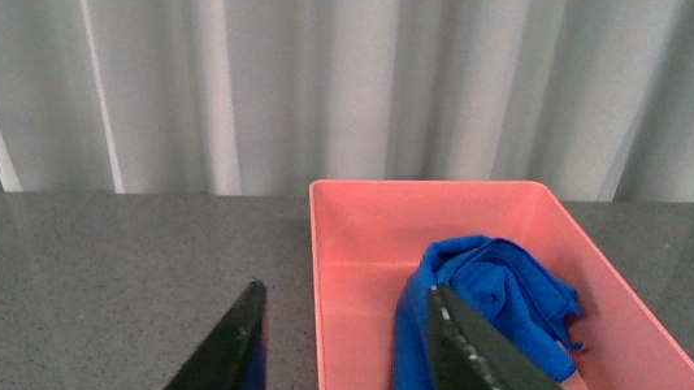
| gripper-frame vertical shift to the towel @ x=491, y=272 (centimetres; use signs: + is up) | -22.2 |
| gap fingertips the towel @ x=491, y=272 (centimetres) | 38.5 |
